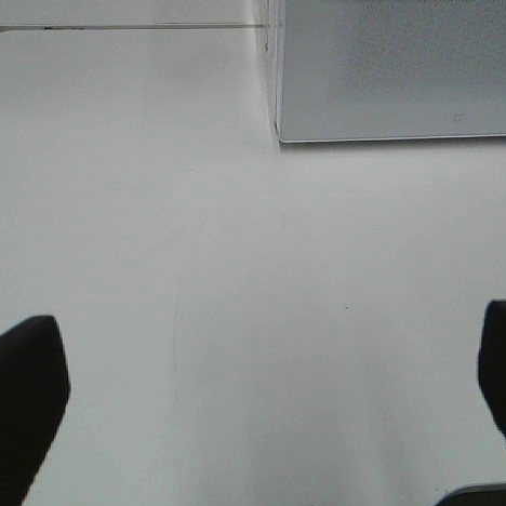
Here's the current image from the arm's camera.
(1) The microwave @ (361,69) - right of the hand or not? Write 1 for yes and 0 for no.
Solution: 1
(2) Along the tool's pointing axis, how far past the tip is the microwave? Roughly is fine. Don't use digits.
Solution: Forty centimetres
(3) wrist view, how much up or down to line the jaws with the microwave? Roughly is fine. Don't use digits.
Solution: Up: four centimetres
